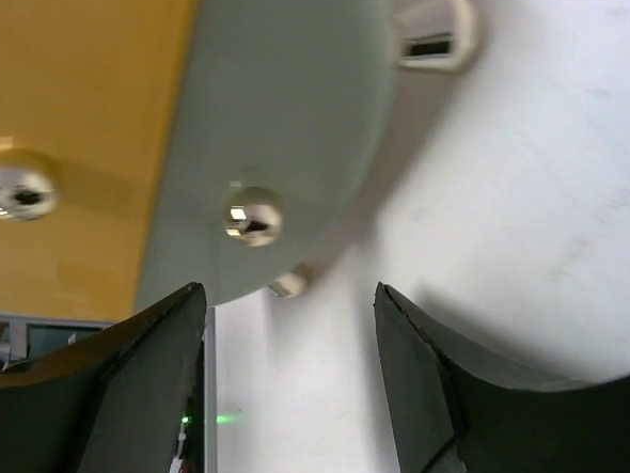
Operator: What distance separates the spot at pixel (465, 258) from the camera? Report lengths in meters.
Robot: 0.135m
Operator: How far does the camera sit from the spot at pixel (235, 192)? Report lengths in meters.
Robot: 0.158m
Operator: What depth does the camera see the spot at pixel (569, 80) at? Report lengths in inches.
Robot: 4.3in
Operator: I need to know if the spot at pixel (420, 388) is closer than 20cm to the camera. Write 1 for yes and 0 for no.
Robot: 1
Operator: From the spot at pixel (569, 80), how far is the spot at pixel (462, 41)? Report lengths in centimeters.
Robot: 4.3cm
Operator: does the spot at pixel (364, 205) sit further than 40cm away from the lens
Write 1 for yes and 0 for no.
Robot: 0
